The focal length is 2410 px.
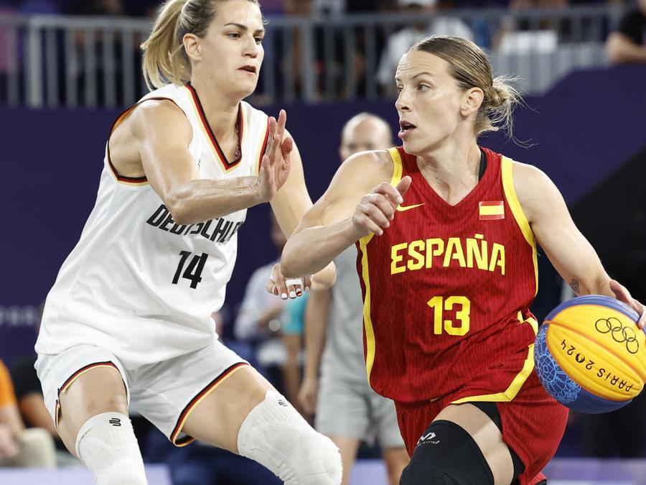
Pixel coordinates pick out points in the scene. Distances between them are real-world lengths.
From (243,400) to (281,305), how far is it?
788cm

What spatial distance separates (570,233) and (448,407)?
697 millimetres

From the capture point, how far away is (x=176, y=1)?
8603 millimetres

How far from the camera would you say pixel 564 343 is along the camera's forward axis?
7.19 m

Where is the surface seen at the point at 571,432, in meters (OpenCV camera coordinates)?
(1.84, 1.40, 17.80)

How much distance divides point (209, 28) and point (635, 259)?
26.9 ft

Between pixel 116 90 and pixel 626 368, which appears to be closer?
pixel 626 368

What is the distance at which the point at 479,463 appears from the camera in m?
7.32

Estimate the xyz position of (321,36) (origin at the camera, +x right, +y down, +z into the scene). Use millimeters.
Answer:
(-9, -1654, 19393)

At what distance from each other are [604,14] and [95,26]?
3.94m

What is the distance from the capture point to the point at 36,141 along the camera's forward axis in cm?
1838

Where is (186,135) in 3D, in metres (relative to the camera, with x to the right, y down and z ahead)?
(-0.45, -0.35, 7.91)

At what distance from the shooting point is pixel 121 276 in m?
8.14

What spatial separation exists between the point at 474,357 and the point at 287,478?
0.89m

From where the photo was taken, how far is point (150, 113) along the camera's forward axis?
26.0 feet

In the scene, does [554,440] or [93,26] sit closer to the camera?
[554,440]

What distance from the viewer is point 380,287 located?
25.6 ft

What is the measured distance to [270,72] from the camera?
19212 mm

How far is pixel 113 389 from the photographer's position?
770 cm

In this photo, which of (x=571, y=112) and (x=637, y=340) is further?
(x=571, y=112)

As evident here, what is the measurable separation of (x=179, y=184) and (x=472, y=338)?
3.46ft
